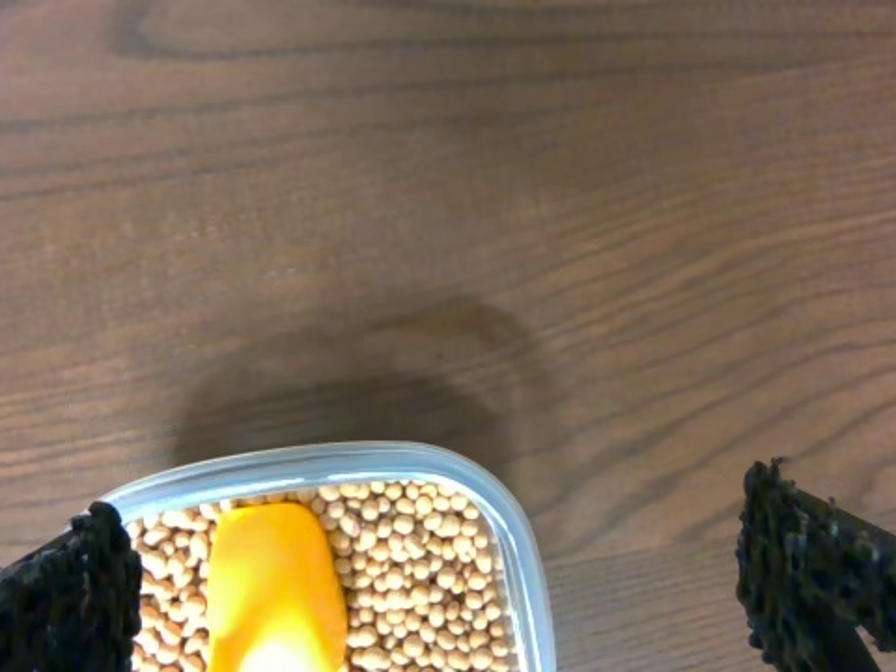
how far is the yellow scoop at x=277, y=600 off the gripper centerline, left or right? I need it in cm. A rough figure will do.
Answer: left by 4 centimetres
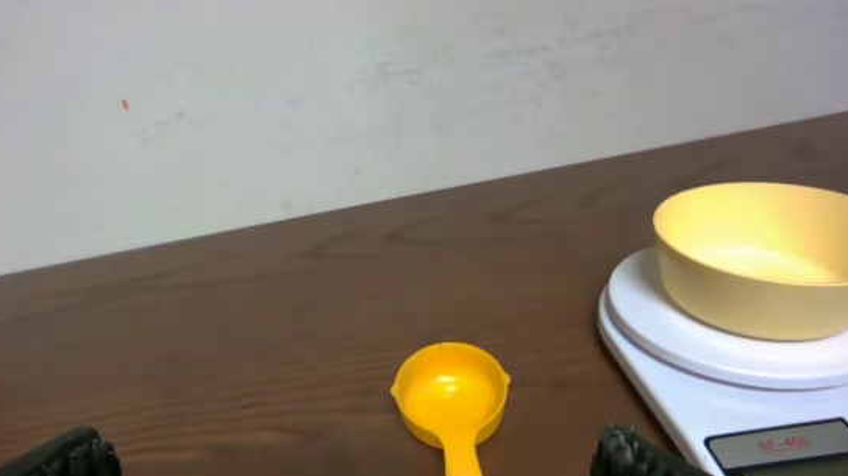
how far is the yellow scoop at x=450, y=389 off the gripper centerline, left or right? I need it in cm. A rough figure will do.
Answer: right by 6 centimetres
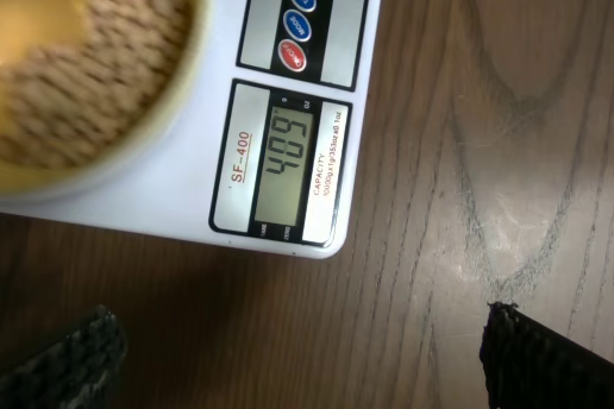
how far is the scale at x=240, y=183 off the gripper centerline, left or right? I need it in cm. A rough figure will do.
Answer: left by 3 centimetres
